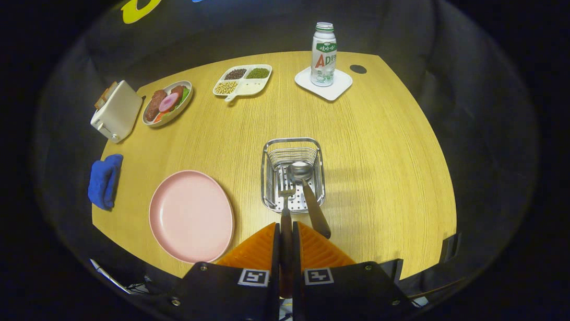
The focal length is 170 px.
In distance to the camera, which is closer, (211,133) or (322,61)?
(322,61)

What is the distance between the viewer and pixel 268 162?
26.1 centimetres

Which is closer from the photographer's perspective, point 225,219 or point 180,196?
point 225,219

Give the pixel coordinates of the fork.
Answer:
(286, 214)

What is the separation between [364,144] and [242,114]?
289mm

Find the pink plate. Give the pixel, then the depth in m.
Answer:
[191,216], 0.285 m

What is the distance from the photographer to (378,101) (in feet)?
1.203

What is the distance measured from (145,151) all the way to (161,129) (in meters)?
0.092

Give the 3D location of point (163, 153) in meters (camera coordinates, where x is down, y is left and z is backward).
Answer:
(-0.018, 0.323, -0.371)

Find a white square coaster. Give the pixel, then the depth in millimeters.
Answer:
(339, 89), 393 millimeters

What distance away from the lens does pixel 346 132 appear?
13.23 inches

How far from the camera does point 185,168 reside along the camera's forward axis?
13.56 inches

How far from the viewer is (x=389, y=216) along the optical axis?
0.813ft

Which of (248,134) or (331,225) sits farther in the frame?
(248,134)

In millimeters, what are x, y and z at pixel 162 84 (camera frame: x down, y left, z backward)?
(-394, 566, -557)

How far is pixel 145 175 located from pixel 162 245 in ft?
0.733

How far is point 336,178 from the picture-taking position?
0.966 feet

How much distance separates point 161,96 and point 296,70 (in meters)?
0.476

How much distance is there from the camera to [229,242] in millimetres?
239

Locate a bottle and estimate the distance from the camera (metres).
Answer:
(323, 54), 0.300 metres

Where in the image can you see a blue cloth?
(105, 181)

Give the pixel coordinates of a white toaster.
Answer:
[117,111]

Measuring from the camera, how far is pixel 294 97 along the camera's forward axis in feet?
1.334
